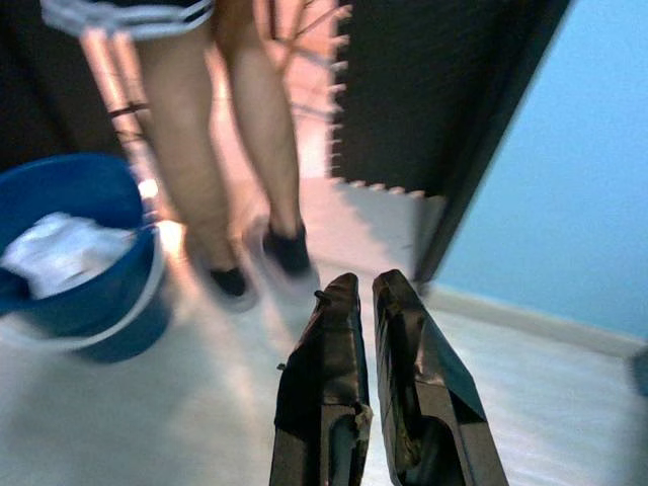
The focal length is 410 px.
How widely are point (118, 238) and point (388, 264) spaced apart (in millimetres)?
562

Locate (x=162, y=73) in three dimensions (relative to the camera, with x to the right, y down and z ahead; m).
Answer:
(-0.215, -0.222, 0.549)

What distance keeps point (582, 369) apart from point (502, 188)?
0.450 meters

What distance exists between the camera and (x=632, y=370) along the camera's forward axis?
2.616 ft

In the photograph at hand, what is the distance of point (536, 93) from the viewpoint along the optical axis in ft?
1.603

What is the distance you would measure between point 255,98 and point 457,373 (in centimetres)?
65.3

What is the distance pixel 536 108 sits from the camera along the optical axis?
0.501 metres

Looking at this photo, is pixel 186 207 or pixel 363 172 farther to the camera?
pixel 363 172

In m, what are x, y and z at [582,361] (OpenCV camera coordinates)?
(0.510, 0.241, 0.806)

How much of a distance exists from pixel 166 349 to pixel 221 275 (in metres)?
0.180

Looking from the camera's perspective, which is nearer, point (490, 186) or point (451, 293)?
point (490, 186)

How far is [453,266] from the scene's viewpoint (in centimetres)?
76.7

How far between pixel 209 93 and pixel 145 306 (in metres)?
0.362

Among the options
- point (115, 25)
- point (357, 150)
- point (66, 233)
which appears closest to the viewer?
point (115, 25)

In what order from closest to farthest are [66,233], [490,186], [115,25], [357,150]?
[115,25] < [490,186] < [66,233] < [357,150]

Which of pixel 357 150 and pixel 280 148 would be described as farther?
pixel 357 150

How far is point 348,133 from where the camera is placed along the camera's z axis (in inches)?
36.07

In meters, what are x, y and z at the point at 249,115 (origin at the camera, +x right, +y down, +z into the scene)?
(-0.120, -0.201, 0.671)

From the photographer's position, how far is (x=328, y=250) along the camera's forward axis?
955 millimetres

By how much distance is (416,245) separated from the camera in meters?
0.966

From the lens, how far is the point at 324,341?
7.0cm

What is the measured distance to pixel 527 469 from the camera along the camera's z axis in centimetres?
67.7

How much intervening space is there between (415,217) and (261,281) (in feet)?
1.344
